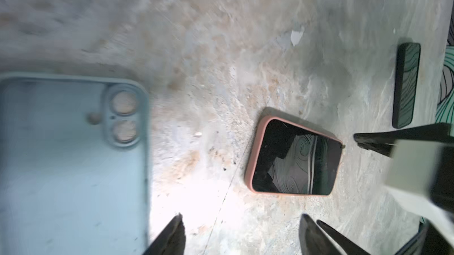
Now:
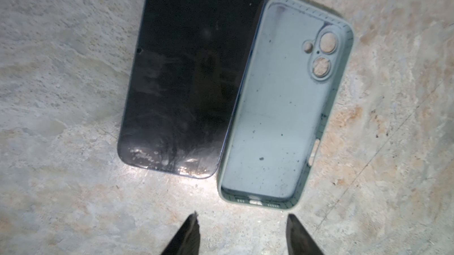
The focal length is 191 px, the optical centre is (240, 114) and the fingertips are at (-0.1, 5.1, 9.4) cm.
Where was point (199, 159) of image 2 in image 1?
out of view
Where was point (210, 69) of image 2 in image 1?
out of view
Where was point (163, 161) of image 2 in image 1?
out of view
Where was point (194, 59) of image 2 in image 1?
out of view
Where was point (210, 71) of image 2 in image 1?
out of view
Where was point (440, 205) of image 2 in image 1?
[304, 195]
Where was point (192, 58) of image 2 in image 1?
out of view
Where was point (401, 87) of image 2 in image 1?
[233, 116]
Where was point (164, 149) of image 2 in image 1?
out of view
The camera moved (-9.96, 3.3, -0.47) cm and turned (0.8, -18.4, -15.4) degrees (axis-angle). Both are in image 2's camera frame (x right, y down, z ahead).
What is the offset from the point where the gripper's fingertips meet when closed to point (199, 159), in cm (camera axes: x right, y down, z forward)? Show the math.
Same point in image 1: out of view, so can't triangulate
Estimated depth: about 14.4 cm
Right of the camera: about -3.1 cm
Down from the camera: about 3.2 cm
Offset = (right, down, depth) - fingertips = (-3.1, 3.2, 14.4) - (-0.1, 5.1, 9.4) = (-3.0, -1.9, 5.0) cm
Is that point where the fingertips would close? no
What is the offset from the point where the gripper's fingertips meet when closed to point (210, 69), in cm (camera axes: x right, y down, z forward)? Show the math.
Same point in image 1: out of view, so can't triangulate
Estimated depth: about 13.3 cm
Right of the camera: about -2.1 cm
Down from the camera: about -2.9 cm
Offset = (right, down, depth) - fingertips = (-2.1, -2.9, 13.3) - (-0.1, 5.1, 9.4) = (-2.0, -8.0, 3.9) cm
Is that point where the fingertips would close? no
